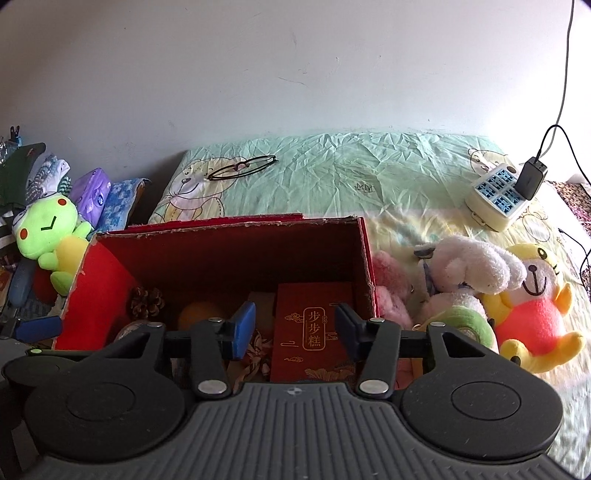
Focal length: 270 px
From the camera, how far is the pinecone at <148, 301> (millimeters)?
Close to 306mm.
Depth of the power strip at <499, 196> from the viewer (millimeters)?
Looks like 367mm.
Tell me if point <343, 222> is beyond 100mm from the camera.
Yes
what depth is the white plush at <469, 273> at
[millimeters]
226mm.
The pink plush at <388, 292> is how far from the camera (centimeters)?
Approximately 24.3cm.
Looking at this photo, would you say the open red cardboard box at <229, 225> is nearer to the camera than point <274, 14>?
Yes
